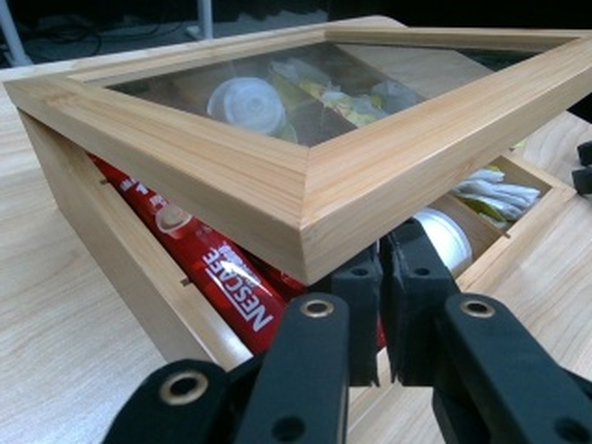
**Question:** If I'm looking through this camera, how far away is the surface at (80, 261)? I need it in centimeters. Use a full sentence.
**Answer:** The estimated depth of the surface at (80, 261) from the camera is 24.7cm.

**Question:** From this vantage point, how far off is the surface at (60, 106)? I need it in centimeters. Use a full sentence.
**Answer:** The camera is separated from the surface at (60, 106) by 17.0cm.

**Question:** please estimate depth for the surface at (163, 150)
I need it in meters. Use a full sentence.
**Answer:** Seen from the camera, the surface at (163, 150) lies at a depth of 0.101m.

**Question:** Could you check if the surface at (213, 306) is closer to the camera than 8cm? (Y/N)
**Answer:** N

